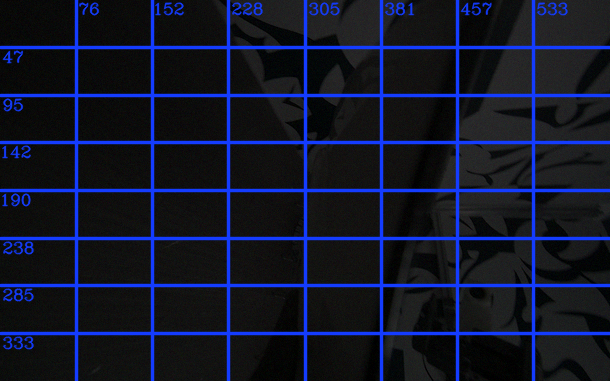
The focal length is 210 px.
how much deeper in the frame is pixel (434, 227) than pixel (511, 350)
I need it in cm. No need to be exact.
About 56 cm.
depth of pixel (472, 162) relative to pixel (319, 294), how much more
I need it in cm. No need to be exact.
56 cm more distance.
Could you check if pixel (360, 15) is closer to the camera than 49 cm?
yes
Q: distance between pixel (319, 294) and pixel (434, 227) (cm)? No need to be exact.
It's about 92 cm.
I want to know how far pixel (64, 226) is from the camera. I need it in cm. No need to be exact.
Pixel (64, 226) sits about 18 cm away.
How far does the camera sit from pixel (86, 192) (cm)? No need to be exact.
That's 19 cm.
